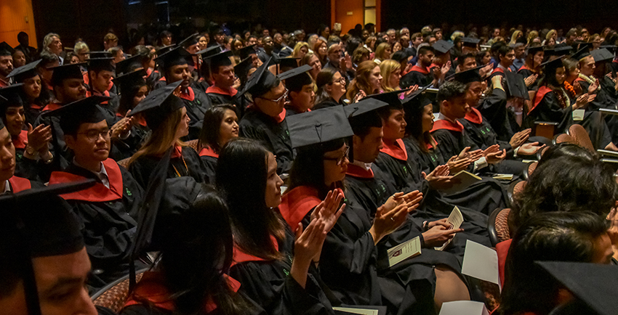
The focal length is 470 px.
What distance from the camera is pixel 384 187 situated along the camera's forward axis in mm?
3525

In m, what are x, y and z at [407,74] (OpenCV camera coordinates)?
(1.82, -1.54, 8.73)

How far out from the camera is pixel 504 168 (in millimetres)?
4875

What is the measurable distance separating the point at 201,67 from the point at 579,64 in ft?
20.3

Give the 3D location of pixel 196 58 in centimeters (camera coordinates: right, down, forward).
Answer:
(-183, -162, 770)

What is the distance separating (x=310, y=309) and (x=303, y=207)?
644 mm

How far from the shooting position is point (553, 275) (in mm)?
1045

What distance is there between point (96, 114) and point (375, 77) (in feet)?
12.4

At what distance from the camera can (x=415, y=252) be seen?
8.13 ft

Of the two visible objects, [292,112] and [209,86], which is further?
[209,86]

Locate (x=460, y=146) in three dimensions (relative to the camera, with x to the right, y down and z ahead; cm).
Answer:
(159, -11, 497)

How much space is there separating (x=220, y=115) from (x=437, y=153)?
7.13ft

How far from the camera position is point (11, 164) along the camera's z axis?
2.63 m

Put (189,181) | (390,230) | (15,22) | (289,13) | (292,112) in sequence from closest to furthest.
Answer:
(189,181) < (390,230) < (292,112) < (15,22) < (289,13)

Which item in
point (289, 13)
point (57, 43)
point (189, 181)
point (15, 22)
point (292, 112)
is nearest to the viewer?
point (189, 181)

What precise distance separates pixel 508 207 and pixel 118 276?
2490 mm

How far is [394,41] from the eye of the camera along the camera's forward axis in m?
13.5

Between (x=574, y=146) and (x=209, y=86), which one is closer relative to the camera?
(x=574, y=146)

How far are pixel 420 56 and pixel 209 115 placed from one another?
587cm

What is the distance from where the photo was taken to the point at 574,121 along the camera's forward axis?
6094 mm

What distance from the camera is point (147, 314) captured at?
1560mm

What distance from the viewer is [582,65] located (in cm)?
776

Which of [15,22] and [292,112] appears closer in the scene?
[292,112]
